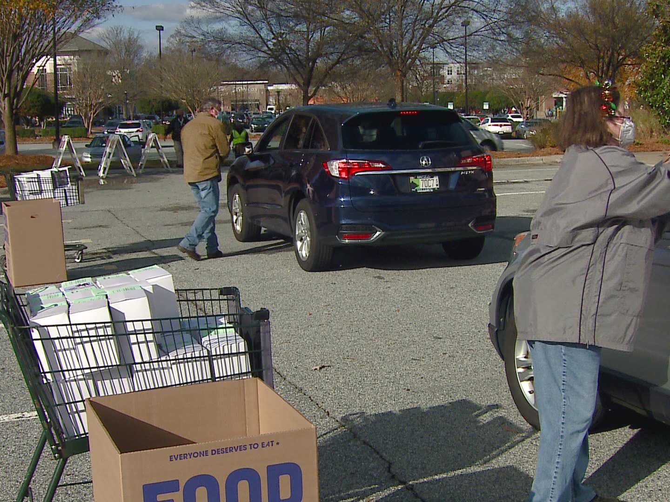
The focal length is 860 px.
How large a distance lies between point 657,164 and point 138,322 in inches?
77.7

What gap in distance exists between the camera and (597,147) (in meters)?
3.00

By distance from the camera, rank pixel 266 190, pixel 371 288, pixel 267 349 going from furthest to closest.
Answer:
pixel 266 190, pixel 371 288, pixel 267 349

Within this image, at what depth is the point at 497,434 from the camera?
460cm

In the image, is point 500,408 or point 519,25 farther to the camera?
point 519,25

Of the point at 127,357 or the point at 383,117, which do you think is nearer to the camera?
the point at 127,357

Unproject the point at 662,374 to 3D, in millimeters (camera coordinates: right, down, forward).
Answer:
(1451, 548, 3756)

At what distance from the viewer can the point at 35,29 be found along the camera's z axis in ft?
79.0

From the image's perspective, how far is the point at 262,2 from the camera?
29.9 m

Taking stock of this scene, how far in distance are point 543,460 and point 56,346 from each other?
184 centimetres

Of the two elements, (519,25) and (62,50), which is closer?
(519,25)

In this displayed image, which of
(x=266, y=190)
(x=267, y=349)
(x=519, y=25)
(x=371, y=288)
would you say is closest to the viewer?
(x=267, y=349)

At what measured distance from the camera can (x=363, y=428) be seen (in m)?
4.74

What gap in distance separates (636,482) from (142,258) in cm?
760

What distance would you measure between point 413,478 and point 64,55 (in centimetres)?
8287

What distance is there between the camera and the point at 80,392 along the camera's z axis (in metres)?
3.07

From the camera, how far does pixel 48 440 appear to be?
2980mm

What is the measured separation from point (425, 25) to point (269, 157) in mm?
19393

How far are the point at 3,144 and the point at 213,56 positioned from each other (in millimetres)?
14625

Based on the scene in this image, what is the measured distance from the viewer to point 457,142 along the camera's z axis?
902 cm

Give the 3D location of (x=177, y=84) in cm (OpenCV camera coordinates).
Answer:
(-1200, -1268, 6540)

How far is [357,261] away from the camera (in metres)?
9.84

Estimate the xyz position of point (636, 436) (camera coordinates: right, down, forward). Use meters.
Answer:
(1.60, 0.98, 4.49)
